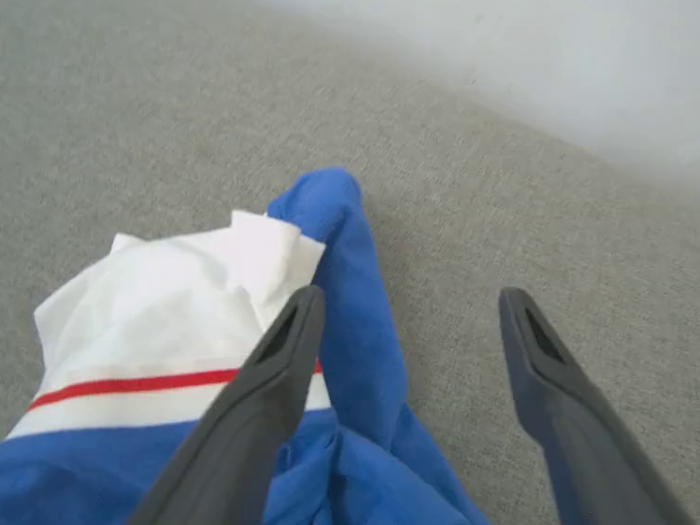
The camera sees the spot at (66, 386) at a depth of 13.8 cm.
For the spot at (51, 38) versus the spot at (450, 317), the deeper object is the spot at (51, 38).
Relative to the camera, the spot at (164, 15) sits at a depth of 33.2 cm.
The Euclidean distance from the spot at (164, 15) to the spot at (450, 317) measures 28.8 cm.
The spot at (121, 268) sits 17.5 cm from the camera.
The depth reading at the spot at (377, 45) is 46.3 cm.
